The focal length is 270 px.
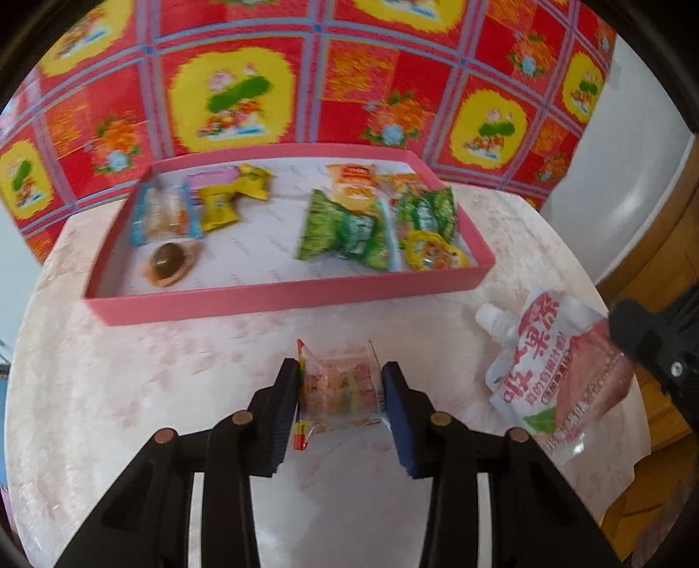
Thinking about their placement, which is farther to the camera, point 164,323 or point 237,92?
point 237,92

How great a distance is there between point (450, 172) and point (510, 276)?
16.8cm

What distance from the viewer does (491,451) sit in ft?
0.204

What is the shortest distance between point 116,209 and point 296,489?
0.298m

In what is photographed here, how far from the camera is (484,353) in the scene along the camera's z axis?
16.0cm

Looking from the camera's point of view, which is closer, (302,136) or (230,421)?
(230,421)

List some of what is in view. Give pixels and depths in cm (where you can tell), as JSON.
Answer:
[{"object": "pink tray", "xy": [280, 299], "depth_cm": 14.8}, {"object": "clear candy packet", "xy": [339, 391]}]

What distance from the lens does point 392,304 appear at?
0.173 metres

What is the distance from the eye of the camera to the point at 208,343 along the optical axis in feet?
0.459

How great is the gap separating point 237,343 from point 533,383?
6.18 inches

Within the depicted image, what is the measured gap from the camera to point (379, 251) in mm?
172

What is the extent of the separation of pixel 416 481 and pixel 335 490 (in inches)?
1.65

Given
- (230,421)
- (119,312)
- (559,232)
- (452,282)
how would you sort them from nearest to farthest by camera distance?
(230,421) → (119,312) → (452,282) → (559,232)

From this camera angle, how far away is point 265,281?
0.169 metres

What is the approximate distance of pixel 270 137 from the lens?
0.727ft

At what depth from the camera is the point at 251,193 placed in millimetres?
208

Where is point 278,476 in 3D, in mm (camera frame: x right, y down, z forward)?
(-29, 86, 105)

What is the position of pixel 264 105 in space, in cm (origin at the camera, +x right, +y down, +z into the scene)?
(-6.8, -17.6, 19.2)
